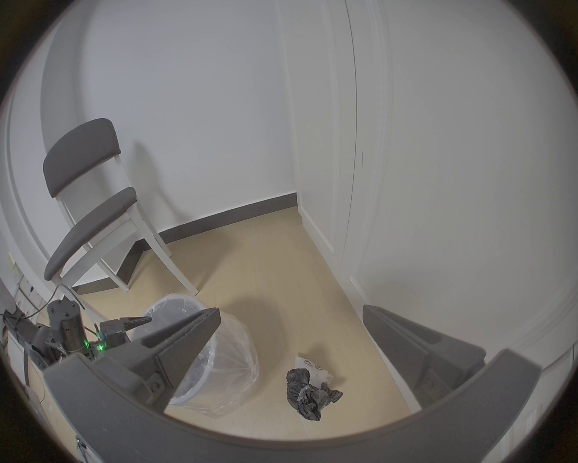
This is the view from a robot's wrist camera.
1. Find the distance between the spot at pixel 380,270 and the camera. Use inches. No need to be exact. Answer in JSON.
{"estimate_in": 11}
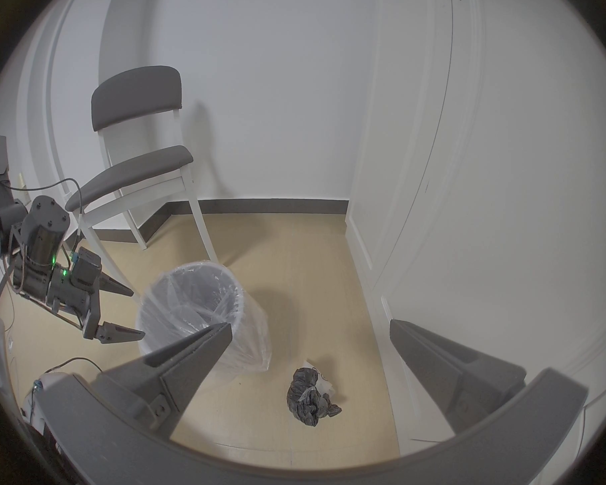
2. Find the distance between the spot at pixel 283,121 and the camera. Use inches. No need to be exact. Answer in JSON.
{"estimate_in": 27}
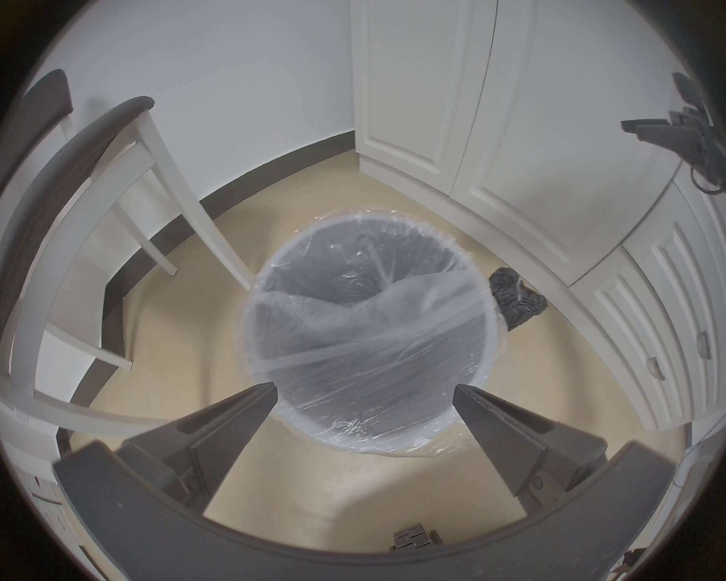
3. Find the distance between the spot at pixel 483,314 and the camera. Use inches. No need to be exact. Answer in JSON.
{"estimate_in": 6}
